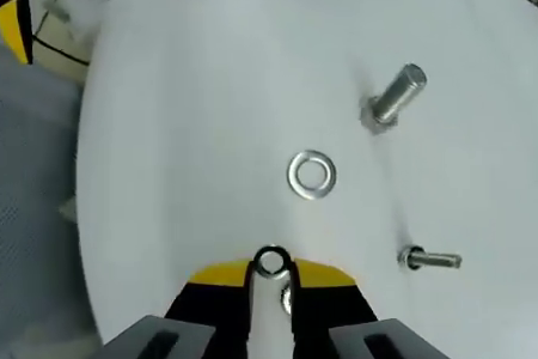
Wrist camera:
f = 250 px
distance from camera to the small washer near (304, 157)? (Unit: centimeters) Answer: about 18.0 centimeters
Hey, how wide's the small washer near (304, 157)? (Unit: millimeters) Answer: about 35 millimeters
